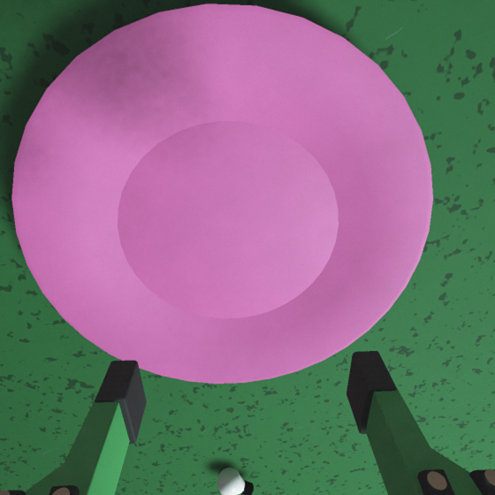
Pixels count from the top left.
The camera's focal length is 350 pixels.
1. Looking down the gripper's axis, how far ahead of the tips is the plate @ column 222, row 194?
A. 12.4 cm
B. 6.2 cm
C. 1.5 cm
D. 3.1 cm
A.
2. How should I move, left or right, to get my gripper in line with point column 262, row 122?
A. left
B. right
B.
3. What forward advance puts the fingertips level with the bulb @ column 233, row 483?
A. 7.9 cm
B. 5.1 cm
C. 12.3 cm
C.
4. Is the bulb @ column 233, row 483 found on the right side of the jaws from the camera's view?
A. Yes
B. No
B.
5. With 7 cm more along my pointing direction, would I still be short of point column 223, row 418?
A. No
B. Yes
B.
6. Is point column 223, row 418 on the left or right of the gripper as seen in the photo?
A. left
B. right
A.
